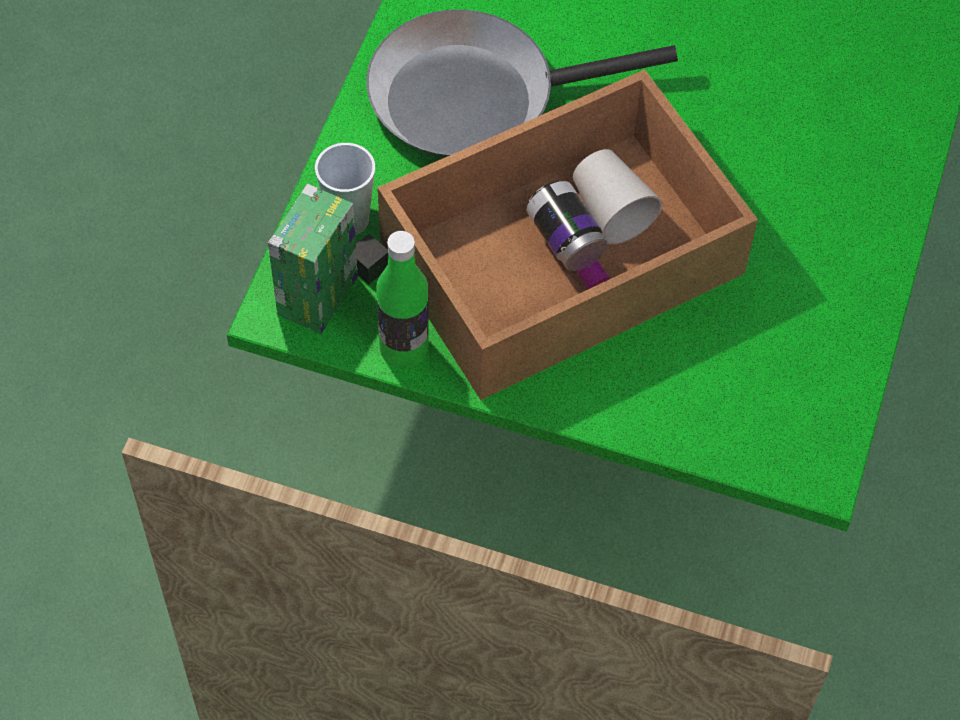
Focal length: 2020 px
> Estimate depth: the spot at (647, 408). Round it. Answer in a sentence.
The distance from the camera to the spot at (647, 408) is 2.4 m.
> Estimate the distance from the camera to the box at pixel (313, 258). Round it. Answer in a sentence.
Seen from the camera, the box at pixel (313, 258) lies at a depth of 2.3 m.
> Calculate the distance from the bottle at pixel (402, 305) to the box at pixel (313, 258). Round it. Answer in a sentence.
Taking depth into account, the bottle at pixel (402, 305) and the box at pixel (313, 258) are 0.1 m apart.
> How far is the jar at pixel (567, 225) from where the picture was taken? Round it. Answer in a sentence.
From the lens, the jar at pixel (567, 225) is about 2.5 m away.
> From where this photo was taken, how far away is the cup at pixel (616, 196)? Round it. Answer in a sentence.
From the lens, the cup at pixel (616, 196) is about 2.5 m away.
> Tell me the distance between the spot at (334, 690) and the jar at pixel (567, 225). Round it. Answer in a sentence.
distance from the spot at (334, 690) to the jar at pixel (567, 225) is roughly 0.7 m
